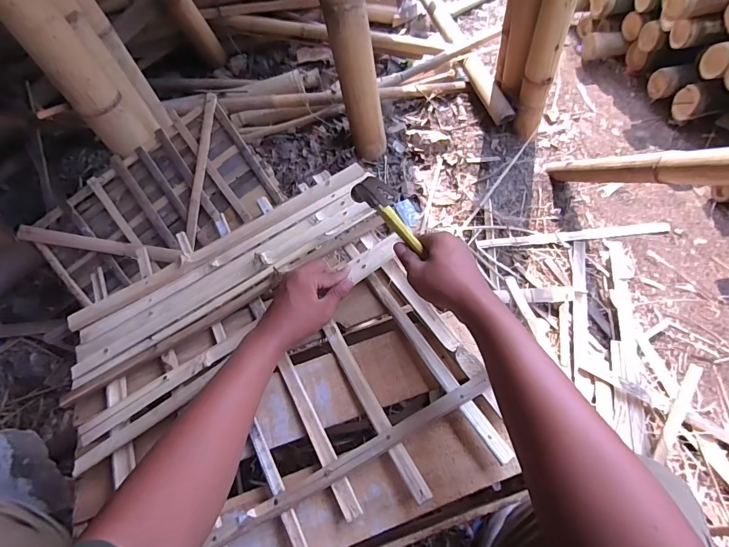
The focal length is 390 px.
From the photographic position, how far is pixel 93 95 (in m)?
0.750

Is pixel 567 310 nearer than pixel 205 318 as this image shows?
No

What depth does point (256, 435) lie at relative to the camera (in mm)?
472

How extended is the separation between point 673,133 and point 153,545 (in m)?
1.538

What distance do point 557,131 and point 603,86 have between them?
0.319m

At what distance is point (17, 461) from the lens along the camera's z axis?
704 mm

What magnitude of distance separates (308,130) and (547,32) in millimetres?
716

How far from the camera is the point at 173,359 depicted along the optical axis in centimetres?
54.2

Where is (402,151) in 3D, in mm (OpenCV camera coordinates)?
(117, -374, 1186)

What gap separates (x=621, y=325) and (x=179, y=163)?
40.84 inches

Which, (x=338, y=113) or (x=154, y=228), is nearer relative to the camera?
(x=154, y=228)

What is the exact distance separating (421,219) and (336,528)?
0.784m

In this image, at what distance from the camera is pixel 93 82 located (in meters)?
0.741

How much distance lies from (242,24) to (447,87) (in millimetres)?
770

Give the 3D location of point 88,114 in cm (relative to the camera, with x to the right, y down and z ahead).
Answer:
(-54.7, -31.4, 76.4)

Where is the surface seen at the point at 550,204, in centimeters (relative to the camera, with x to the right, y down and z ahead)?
(50.6, -18.7, 105.2)

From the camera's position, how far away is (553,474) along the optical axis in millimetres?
299

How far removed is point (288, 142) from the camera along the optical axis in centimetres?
123.3

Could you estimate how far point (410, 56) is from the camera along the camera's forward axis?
1374 millimetres

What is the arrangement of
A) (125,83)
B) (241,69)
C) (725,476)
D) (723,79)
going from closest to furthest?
(725,476)
(125,83)
(723,79)
(241,69)

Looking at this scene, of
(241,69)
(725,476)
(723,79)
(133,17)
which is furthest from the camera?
(241,69)

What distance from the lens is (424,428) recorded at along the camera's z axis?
1.544ft

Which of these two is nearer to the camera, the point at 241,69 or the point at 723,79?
the point at 723,79
